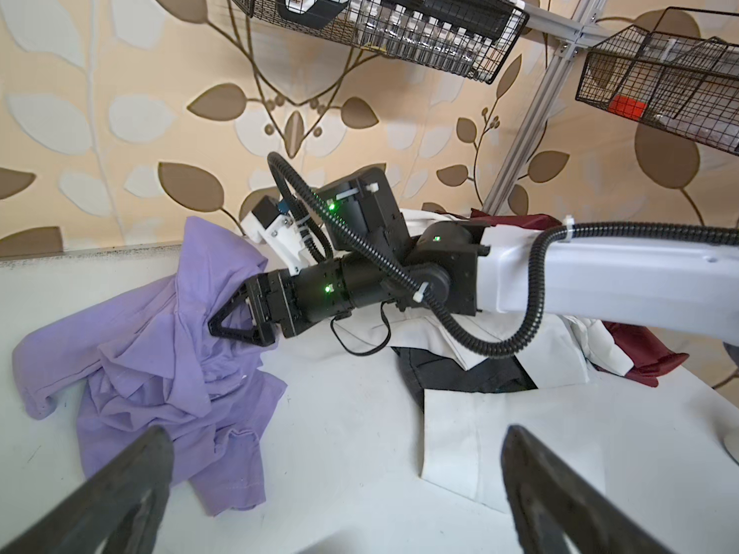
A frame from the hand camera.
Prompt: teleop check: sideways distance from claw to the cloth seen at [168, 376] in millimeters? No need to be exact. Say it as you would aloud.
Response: left by one hundred fifty-one millimetres

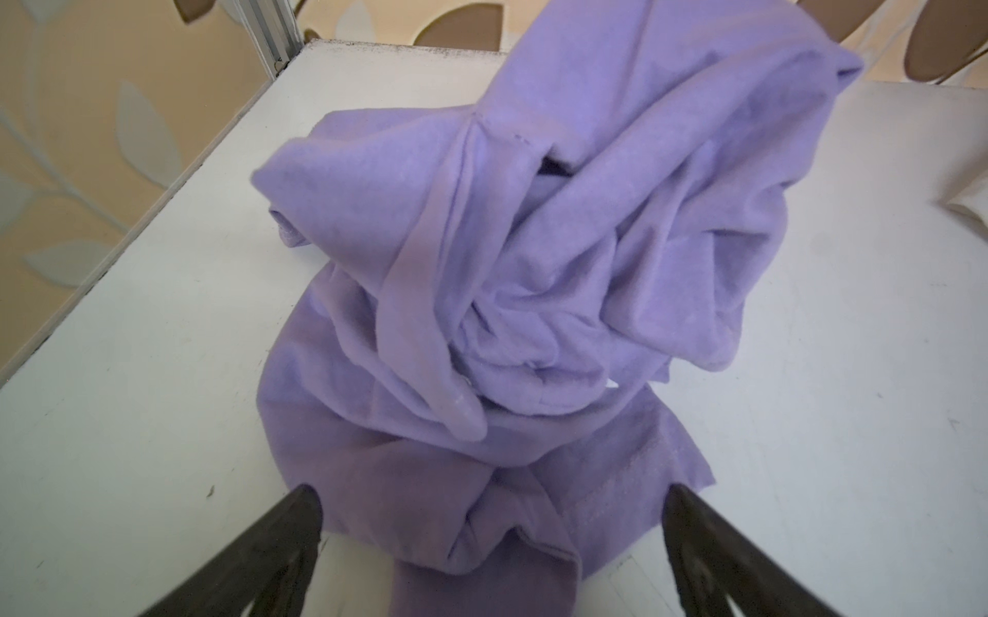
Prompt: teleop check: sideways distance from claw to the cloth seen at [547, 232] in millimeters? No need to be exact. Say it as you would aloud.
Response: right by nineteen millimetres

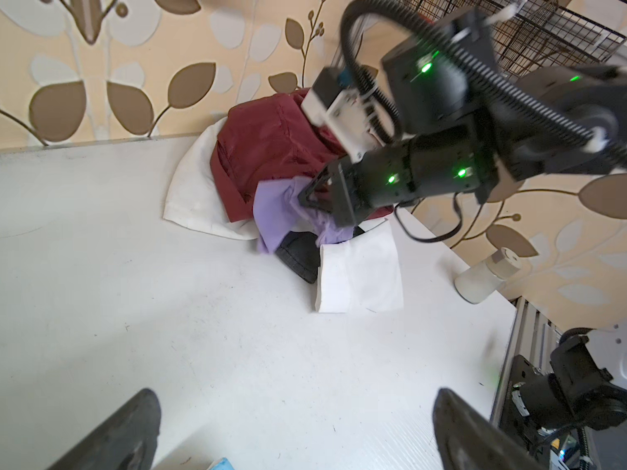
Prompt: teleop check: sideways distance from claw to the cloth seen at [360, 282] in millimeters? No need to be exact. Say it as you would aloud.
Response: right by one hundred five millimetres

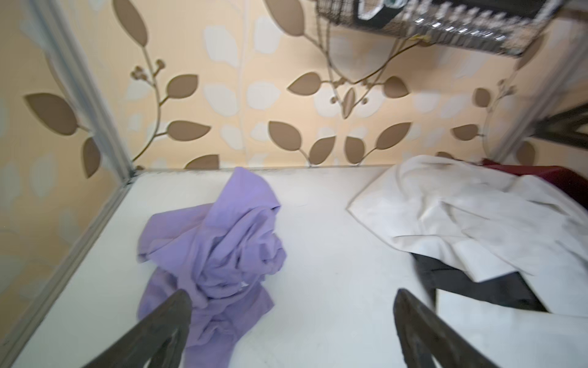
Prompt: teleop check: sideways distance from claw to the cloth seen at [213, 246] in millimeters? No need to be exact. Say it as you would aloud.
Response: left by one hundred fifteen millimetres

